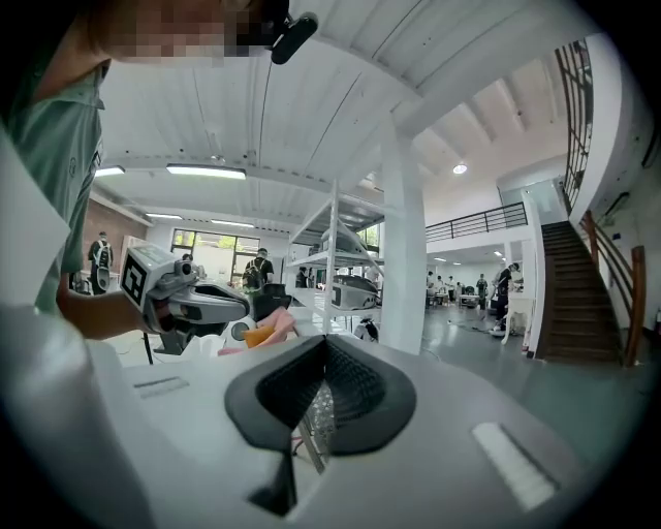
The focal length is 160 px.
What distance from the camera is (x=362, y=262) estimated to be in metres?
1.548

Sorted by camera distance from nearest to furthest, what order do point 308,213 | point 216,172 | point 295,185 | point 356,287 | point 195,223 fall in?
1. point 356,287
2. point 216,172
3. point 295,185
4. point 308,213
5. point 195,223

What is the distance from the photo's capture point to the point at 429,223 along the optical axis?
5880 mm

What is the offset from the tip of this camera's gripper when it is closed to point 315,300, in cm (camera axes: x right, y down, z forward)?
(-12.0, 36.8, 153.6)

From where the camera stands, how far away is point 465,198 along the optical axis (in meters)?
4.310

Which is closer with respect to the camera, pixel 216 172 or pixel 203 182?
pixel 216 172

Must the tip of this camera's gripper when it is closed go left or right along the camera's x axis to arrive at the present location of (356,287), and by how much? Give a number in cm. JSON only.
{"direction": "right", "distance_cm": 24.1}

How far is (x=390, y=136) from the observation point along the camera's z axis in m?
1.186

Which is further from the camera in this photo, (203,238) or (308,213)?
(203,238)

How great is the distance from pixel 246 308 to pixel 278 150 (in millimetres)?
2439

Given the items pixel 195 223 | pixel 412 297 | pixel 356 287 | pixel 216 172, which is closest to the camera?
pixel 412 297

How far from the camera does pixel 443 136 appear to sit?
2965 mm

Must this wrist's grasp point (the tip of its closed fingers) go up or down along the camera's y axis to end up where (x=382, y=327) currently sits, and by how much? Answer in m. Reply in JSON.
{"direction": "down", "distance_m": 0.468}

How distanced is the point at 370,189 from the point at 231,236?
16.696 ft

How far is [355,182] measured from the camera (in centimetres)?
212.9

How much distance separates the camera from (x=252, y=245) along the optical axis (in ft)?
17.377

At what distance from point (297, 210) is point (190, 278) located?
13.506ft

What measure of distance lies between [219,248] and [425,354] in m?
6.454

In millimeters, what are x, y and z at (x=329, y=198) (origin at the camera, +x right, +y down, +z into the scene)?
(22, -507, 1219)

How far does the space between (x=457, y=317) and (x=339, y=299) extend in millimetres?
3988

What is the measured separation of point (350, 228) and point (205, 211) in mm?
4272

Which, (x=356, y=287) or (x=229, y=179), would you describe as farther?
(x=229, y=179)

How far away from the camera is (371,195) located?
450.6cm

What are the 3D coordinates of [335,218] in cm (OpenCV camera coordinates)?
(5.7, -31.0, 111.1)

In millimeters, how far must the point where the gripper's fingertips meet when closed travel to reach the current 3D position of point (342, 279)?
1149

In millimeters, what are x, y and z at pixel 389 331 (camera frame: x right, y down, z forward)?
(468, 525, 1063)

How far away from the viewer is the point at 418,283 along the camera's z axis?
104.6 cm
